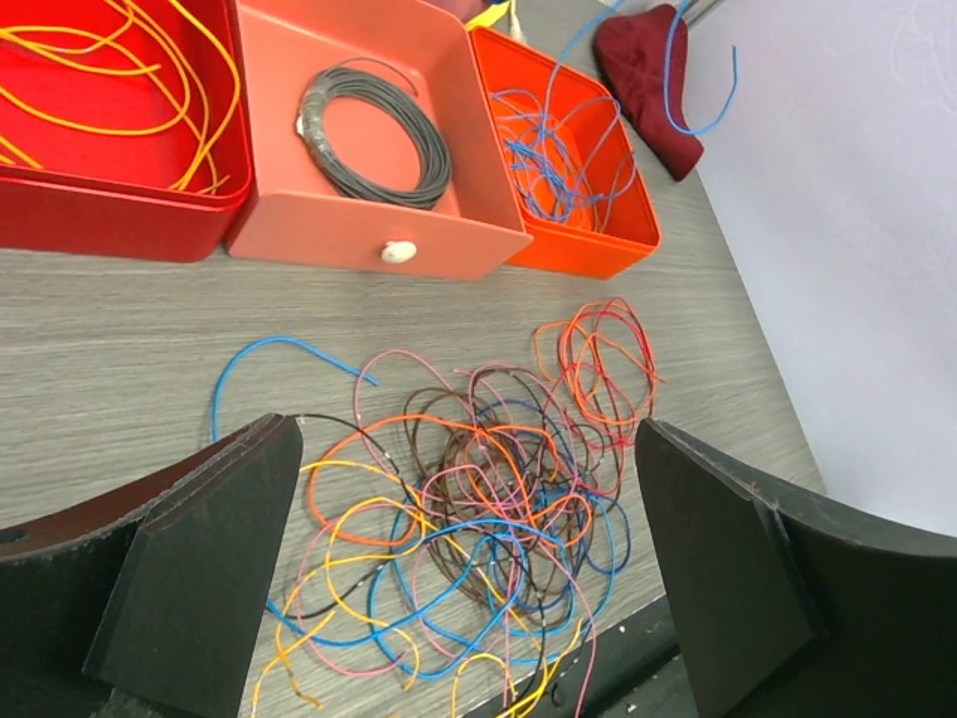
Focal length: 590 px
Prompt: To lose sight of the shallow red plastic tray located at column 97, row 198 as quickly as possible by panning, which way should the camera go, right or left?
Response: Right.

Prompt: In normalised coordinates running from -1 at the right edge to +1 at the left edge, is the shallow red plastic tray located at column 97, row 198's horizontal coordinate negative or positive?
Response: Positive.

